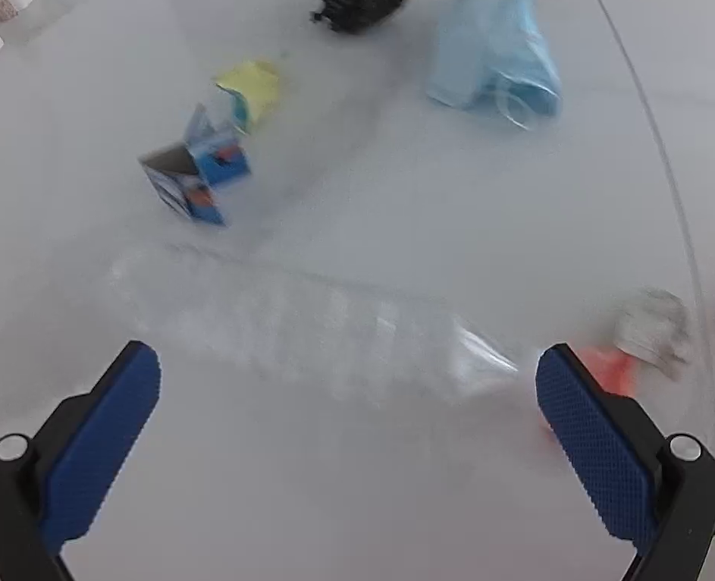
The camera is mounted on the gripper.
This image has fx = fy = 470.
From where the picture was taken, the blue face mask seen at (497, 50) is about 0.26m away.
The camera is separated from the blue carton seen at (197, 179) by 0.25m.
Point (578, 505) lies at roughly 0.22m from the camera.
